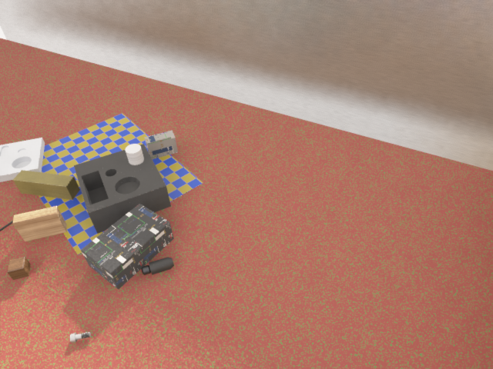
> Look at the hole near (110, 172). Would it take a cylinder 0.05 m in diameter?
nope
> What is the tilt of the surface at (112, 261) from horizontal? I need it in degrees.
0
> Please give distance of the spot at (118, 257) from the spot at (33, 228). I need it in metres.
0.19
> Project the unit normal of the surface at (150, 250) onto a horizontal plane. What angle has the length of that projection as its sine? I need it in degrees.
90
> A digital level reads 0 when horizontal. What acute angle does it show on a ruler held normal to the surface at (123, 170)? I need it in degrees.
90
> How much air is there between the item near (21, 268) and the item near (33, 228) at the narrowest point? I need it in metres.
0.06
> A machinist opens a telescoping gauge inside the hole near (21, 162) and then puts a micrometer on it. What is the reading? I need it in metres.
0.04
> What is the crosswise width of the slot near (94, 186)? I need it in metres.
0.03
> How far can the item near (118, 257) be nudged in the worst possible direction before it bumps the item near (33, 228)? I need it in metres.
0.10
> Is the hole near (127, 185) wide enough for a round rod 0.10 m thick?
nope
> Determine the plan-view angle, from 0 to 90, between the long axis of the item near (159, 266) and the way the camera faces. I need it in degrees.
71
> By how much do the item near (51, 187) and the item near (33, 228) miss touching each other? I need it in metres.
0.06
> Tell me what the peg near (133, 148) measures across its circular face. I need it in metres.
0.03
